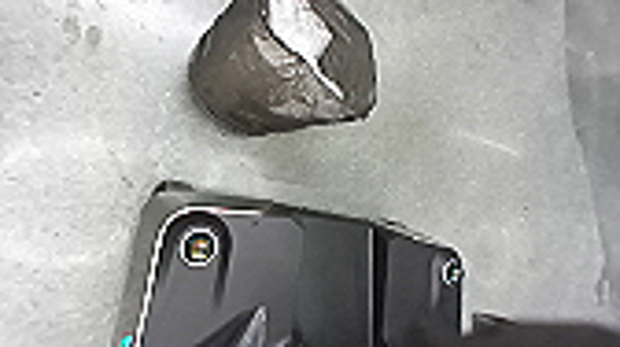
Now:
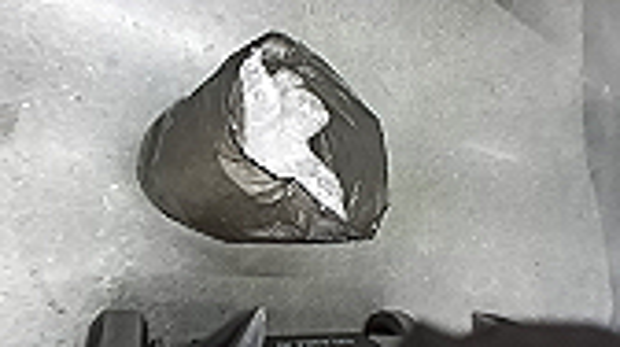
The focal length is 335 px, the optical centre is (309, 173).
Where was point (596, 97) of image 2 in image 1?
[580, 61]
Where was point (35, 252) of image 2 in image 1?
[112, 138]
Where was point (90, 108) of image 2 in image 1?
[151, 34]
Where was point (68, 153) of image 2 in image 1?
[136, 66]
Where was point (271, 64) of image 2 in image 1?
out of view
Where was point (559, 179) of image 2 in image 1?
[544, 132]
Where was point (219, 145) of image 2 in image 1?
[253, 26]
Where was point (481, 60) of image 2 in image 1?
[466, 20]
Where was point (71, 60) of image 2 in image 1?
out of view
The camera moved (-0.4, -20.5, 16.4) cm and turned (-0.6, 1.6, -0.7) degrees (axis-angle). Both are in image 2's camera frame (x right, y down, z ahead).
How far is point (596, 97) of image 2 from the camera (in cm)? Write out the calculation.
Match in image 1: (580, 61)
Lens distortion: small
Without the rotation = (580, 61) rotated by (0.6, -1.6, 0.7) degrees = (567, 63)
Disparity in y = 63 - 97 = -34 px
Pixels from centre = 63 - 173 = -110 px
Depth = (focal length · move down - pixels from centre · move ahead) / disparity = (335 · (-20.5) - (-110) · 16.4) / (-34) = (-6867.5 - (-1804)) / (-34) = -5063.5 / (-34) = 148.9 cm
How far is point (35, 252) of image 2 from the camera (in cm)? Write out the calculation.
Match in image 1: (112, 138)
Lens distortion: small
Without the rotation = (112, 138) rotated by (0.6, -1.6, 0.7) degrees = (99, 131)
Disparity in y = 131 - 252 = -121 px
Pixels from centre = 131 - 173 = -42 px
Depth = (focal length · move down - pixels from centre · move ahead) / disparity = (335 · (-20.5) - (-42) · 16.4) / (-121) = (-6867.5 - (-688.8)) / (-121) = -6178.7 / (-121) = 51.1 cm
